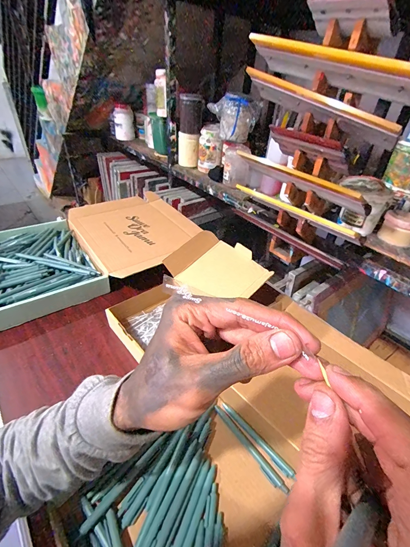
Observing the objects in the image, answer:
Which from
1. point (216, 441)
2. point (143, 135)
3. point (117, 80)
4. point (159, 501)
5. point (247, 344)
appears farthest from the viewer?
point (143, 135)

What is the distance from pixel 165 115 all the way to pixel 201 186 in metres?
0.328

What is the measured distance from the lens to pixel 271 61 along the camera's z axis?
613 mm

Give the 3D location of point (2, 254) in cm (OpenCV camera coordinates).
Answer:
(-47.0, -4.4, 66.4)

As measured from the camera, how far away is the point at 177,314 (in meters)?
0.183

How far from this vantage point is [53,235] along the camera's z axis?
2.467 ft

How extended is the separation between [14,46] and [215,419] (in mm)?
2518

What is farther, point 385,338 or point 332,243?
point 385,338

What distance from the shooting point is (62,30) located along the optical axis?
1.063 metres

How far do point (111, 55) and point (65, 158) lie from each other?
776 millimetres

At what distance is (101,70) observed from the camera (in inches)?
44.40

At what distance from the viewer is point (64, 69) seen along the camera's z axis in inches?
45.46

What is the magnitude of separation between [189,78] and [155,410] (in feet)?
3.837

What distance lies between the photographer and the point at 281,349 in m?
0.156

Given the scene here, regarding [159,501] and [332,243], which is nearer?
[159,501]

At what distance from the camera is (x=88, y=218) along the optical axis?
31.69 inches

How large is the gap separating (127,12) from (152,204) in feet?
2.202

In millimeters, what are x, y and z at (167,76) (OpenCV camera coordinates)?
(-135, -726, 1001)

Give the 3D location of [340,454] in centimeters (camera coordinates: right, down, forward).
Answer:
(6.6, 8.8, 13.0)

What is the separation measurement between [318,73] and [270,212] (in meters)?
0.419

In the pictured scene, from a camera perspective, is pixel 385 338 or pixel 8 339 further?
pixel 385 338

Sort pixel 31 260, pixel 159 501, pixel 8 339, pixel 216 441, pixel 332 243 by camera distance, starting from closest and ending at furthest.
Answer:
pixel 159 501 → pixel 216 441 → pixel 8 339 → pixel 31 260 → pixel 332 243

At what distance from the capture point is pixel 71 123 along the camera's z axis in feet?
4.573
